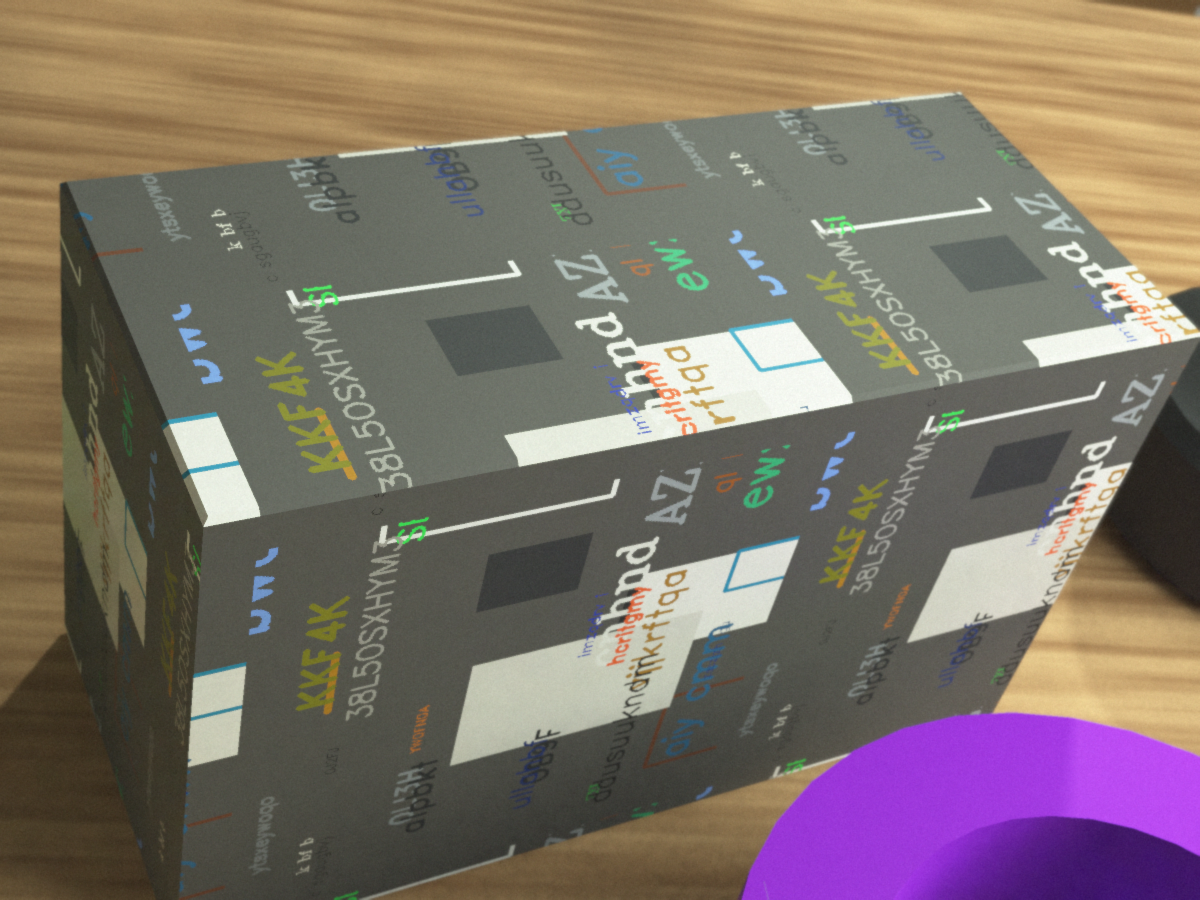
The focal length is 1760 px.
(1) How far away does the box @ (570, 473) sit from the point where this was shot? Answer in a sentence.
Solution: The distance between the camera and the box @ (570, 473) comes out to 0.233 m.
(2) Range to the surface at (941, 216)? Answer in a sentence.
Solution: Looking through the camera, the surface at (941, 216) is about 0.289 m away.
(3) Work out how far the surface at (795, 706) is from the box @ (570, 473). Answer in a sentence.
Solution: The estimated distance from the box @ (570, 473) to the surface at (795, 706) is 0.093 m.
